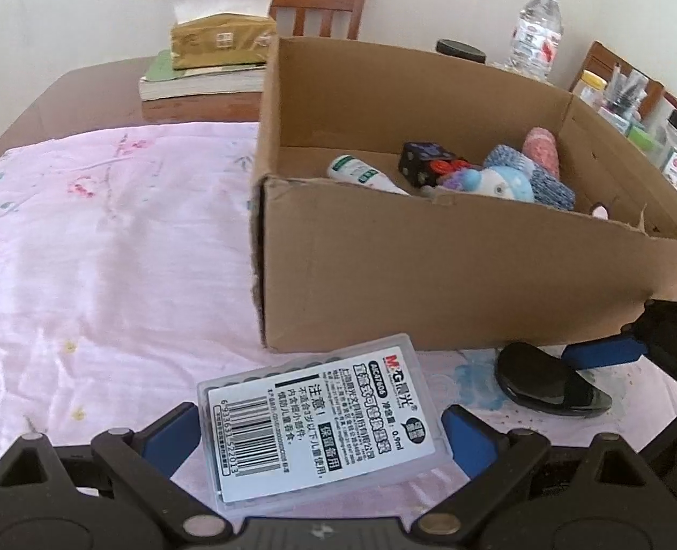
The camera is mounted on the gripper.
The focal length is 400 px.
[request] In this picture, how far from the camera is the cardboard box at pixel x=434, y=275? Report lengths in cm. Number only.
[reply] 16.3
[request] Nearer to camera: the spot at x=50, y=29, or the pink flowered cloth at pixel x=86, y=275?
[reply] pink flowered cloth at pixel x=86, y=275
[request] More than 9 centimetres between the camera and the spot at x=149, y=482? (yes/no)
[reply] no
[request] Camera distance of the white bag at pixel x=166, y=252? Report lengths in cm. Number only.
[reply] can't see any white bag
